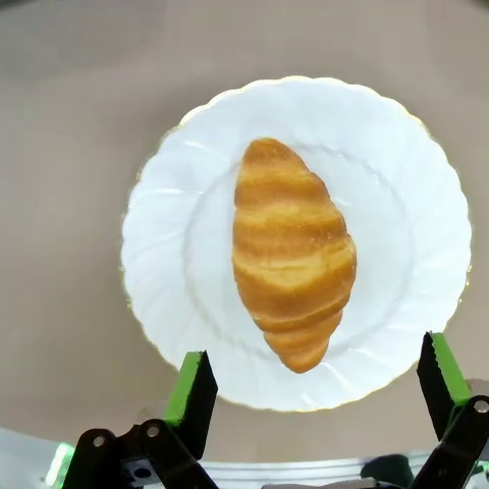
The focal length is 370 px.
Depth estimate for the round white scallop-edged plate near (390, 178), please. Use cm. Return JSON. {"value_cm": 20.9}
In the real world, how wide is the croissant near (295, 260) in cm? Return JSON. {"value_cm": 6.7}
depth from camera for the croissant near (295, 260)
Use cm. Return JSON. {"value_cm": 18.5}
